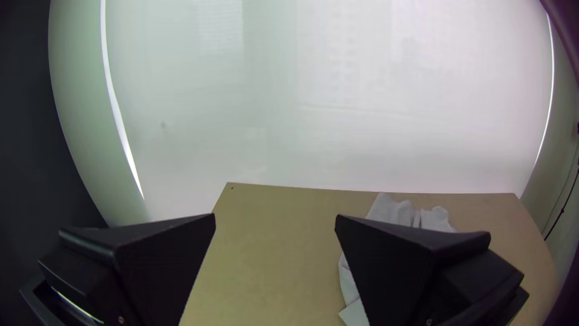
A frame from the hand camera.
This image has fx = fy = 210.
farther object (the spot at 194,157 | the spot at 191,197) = The spot at 191,197.
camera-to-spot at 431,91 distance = 40 cm.
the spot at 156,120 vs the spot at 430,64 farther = The spot at 156,120.
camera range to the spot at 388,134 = 48 cm.
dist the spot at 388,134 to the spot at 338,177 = 18 cm.
